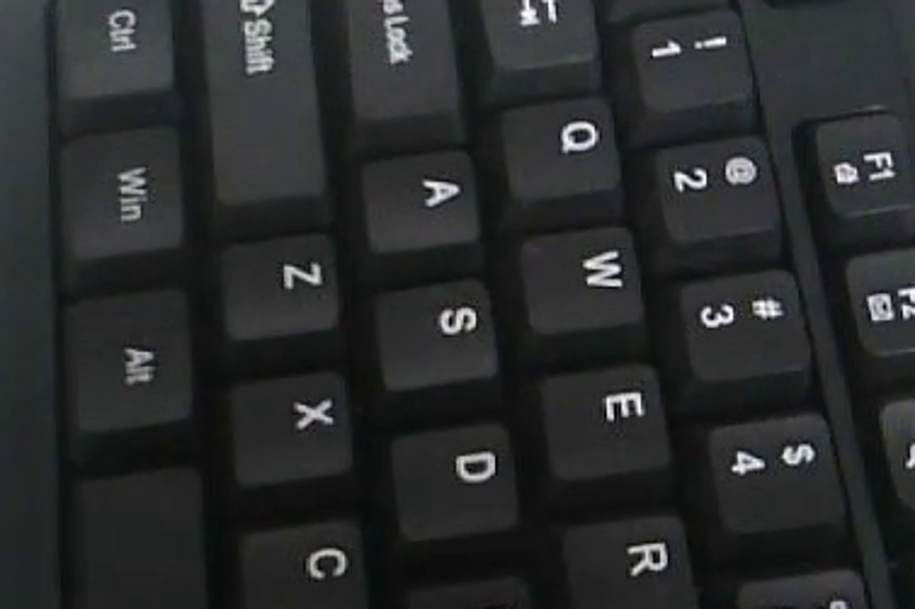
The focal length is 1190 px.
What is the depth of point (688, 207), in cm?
15.1
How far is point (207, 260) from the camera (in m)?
0.15
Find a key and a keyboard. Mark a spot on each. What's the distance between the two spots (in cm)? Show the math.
Key: pixel (124, 217), depth ≈ 15.6 cm
Keyboard: pixel (523, 294), depth ≈ 14.9 cm
Difference in the image plane ≈ 5.3 cm
Depth difference = 15.6 - 14.9 = 0.7 cm
Distance = √(difference in the image plane² + depth difference²) = √(5.3² + 0.7²) = 5.3 cm
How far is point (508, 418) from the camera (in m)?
0.15
